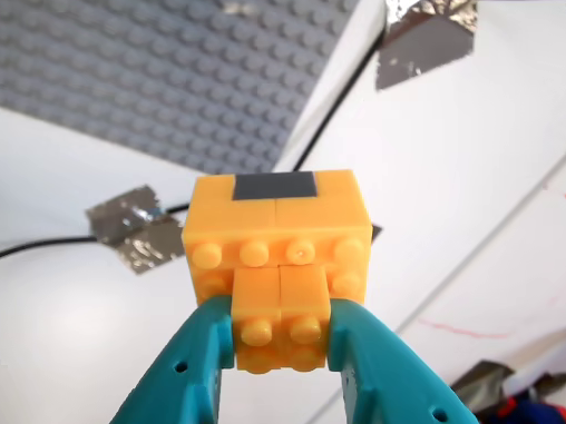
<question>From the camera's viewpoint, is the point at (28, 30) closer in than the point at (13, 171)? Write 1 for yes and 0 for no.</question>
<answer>1</answer>
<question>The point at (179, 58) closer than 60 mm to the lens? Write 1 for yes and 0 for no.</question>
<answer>0</answer>
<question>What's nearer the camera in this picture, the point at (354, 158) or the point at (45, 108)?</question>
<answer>the point at (45, 108)</answer>
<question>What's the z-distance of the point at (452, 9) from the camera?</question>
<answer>~167 mm</answer>
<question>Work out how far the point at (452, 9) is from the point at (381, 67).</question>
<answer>~31 mm</answer>
